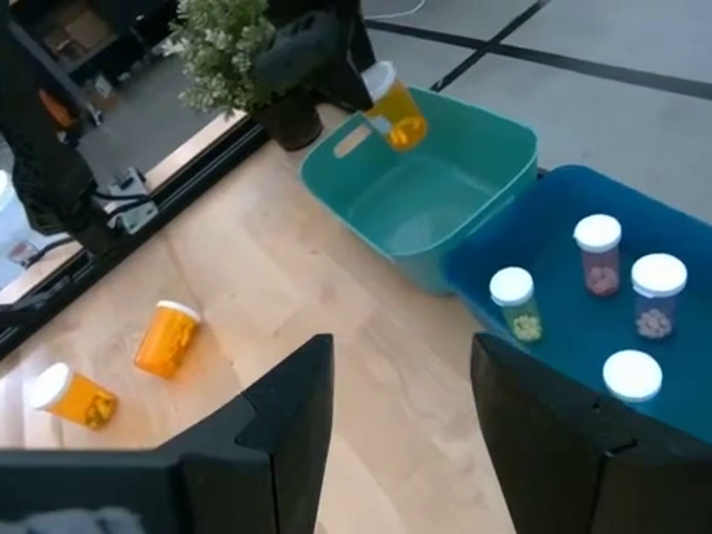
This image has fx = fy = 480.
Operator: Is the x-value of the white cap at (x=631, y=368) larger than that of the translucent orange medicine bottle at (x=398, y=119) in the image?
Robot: yes
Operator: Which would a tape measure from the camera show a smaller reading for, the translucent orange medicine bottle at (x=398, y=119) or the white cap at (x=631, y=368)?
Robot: the white cap
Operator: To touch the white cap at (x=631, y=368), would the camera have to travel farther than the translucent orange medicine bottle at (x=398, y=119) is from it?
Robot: no
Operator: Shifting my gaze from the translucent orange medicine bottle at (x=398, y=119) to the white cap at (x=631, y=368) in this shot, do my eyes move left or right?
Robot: right
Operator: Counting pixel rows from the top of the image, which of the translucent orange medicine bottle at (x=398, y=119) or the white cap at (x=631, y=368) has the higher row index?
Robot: the white cap
